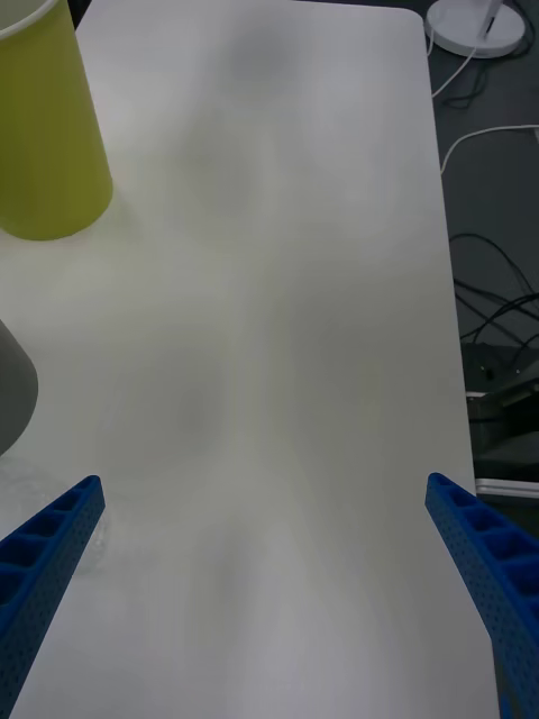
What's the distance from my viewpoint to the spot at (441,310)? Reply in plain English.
The spot at (441,310) is at a depth of 50.8 cm.
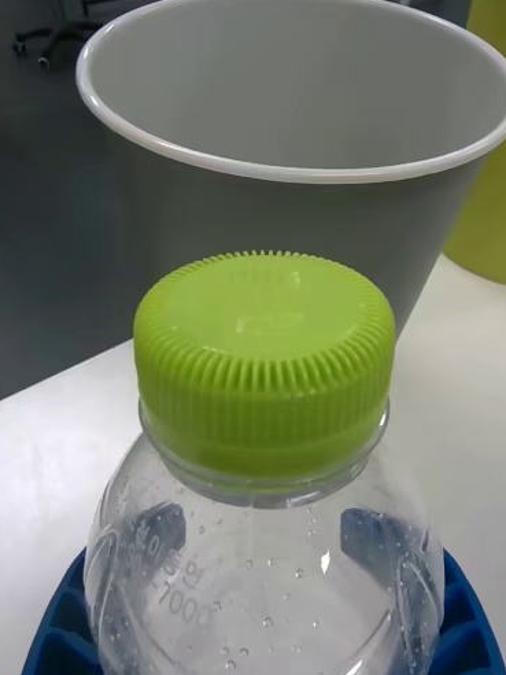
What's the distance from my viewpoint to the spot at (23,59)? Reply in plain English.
The spot at (23,59) is at a depth of 250.3 cm.
